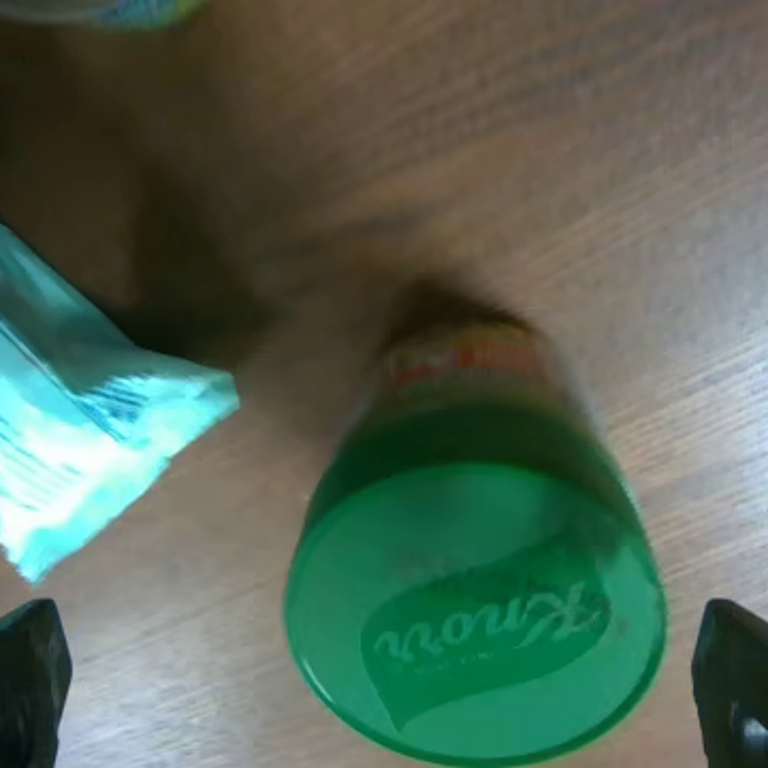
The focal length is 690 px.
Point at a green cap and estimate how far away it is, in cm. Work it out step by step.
Pixel: (478, 600)
Edge pixels: (286, 614), (664, 614)
Size in pixels = 664 − 286 = 378 px
Actual size ≈ 6.4 cm
Distance = focal length × actual size / size in pixels = 690 × 6.4 / 378 = 11.7 cm
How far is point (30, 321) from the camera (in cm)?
17.2
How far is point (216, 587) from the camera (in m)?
0.23
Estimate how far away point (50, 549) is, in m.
0.19
